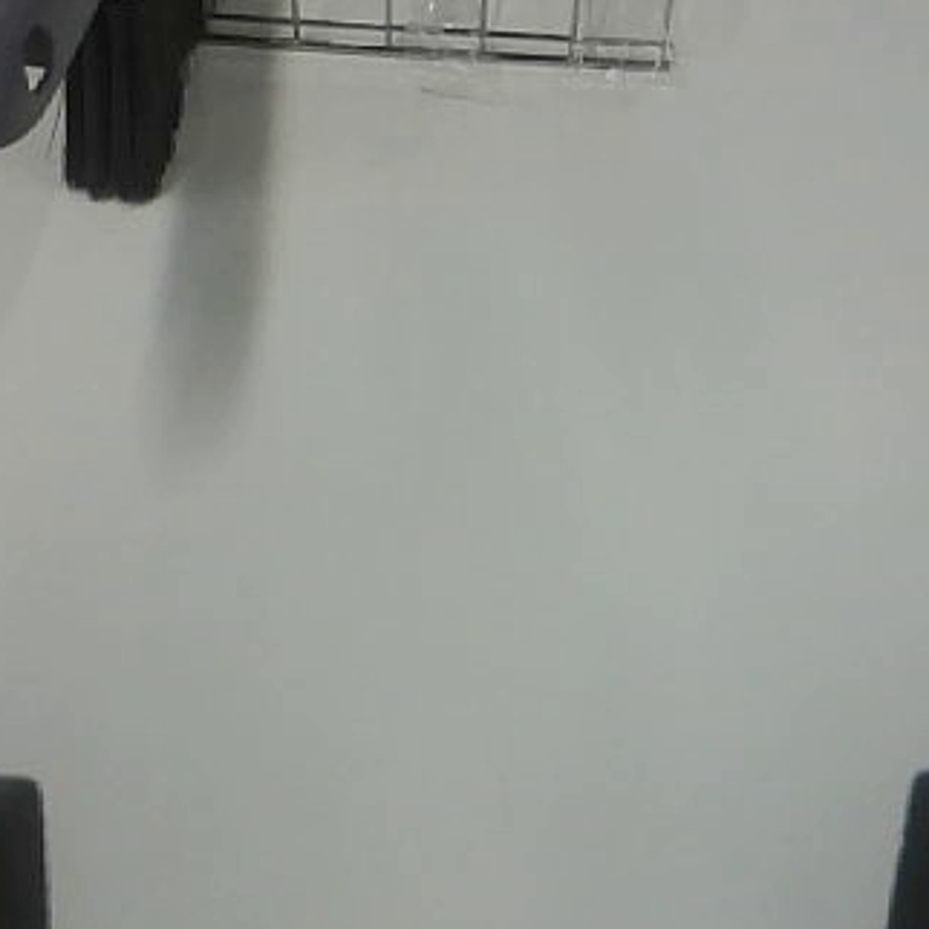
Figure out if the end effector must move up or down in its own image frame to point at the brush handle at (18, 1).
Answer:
up
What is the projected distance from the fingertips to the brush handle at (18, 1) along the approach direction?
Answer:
~27.8 cm
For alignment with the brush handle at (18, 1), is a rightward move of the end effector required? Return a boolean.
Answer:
false
